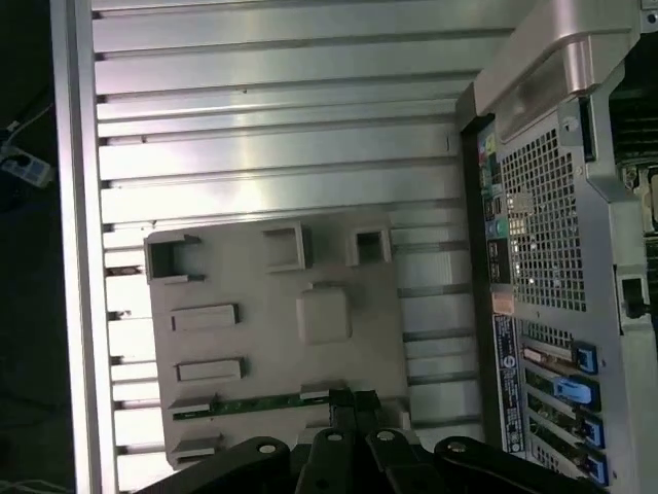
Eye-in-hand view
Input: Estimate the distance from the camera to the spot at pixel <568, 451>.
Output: 0.281 metres
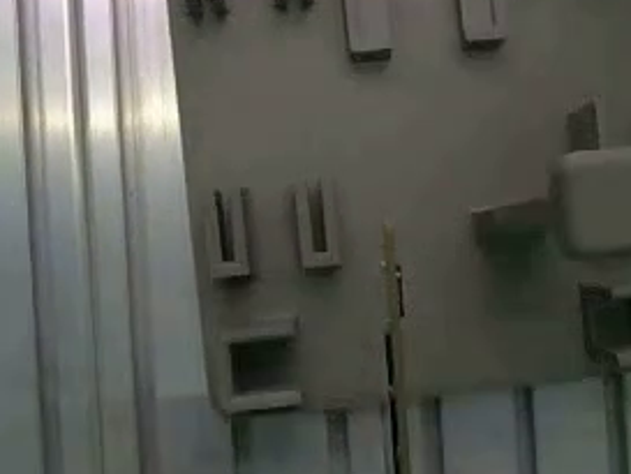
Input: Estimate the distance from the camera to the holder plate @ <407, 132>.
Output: 0.376 metres
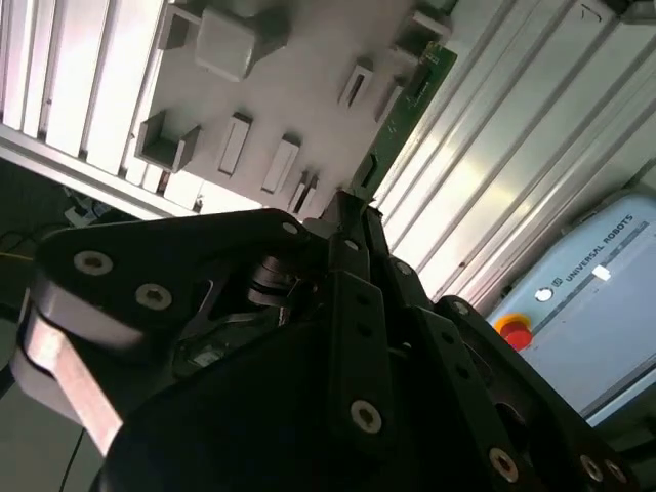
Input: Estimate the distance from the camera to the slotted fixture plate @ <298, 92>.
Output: 0.342 metres
